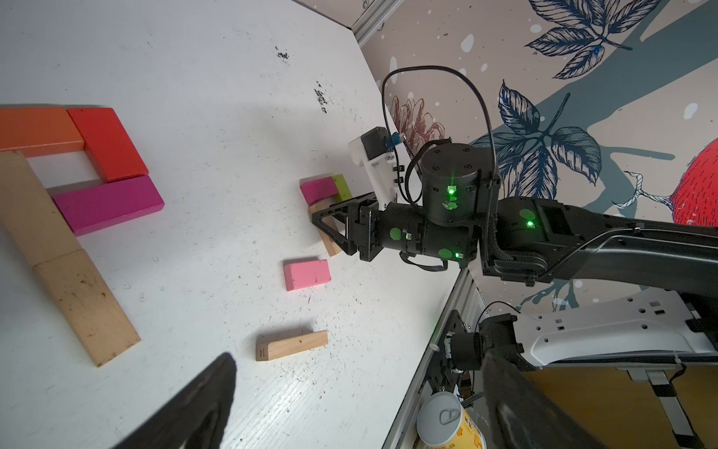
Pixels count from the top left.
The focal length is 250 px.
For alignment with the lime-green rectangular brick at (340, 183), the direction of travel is left.
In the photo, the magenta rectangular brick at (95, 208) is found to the left of the gripper.
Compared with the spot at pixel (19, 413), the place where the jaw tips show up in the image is higher.
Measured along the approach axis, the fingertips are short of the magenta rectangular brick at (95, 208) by 11.4cm.
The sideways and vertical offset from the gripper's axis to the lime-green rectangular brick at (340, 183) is 2.8cm left and 5.2cm down.
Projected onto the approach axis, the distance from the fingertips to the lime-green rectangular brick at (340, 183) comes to 34.1cm.
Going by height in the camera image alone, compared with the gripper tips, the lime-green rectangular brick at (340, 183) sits higher.
